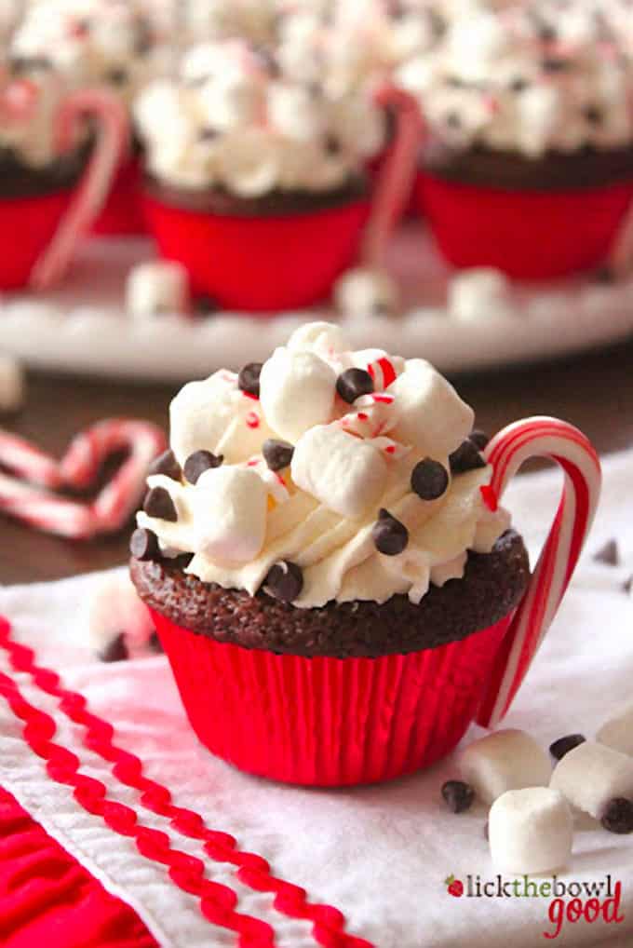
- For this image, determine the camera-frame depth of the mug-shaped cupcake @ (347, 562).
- 414 millimetres
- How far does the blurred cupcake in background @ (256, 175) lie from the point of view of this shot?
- 648 millimetres
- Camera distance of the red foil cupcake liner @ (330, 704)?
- 427 millimetres
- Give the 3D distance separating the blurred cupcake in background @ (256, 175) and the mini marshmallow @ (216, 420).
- 230 millimetres
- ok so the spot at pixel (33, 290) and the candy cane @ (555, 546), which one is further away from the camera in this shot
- the spot at pixel (33, 290)
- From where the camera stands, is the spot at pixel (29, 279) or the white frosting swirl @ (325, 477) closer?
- the white frosting swirl @ (325, 477)
